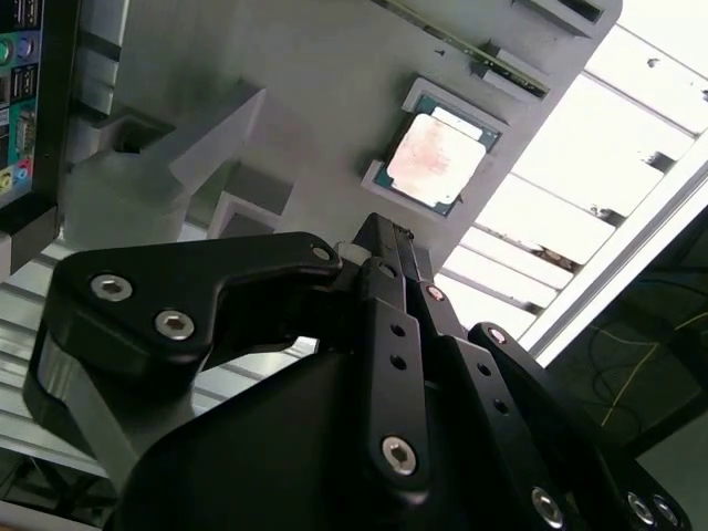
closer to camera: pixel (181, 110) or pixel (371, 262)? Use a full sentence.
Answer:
Between pixel (181, 110) and pixel (371, 262), the lens is nearest to pixel (371, 262).
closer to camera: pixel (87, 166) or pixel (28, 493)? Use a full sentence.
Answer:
Between pixel (87, 166) and pixel (28, 493), the lens is nearest to pixel (87, 166).
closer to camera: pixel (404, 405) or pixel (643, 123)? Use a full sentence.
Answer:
Between pixel (404, 405) and pixel (643, 123), the lens is nearest to pixel (404, 405).
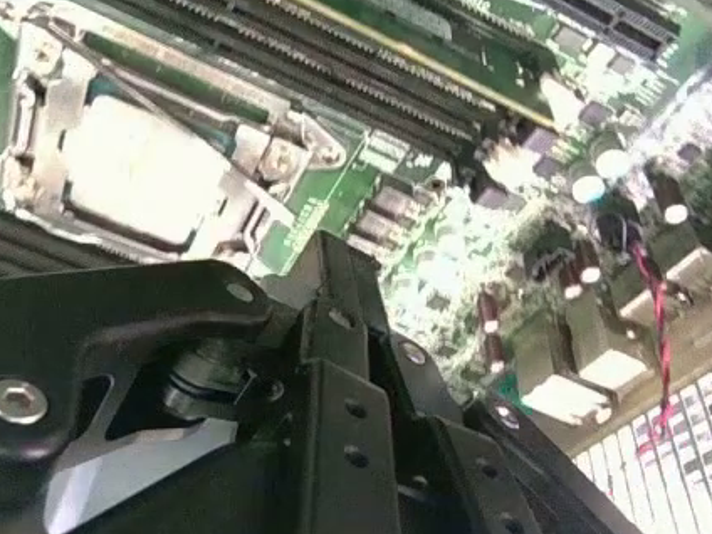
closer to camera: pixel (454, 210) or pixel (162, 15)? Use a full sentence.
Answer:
Between pixel (454, 210) and pixel (162, 15), the lens is nearest to pixel (162, 15).
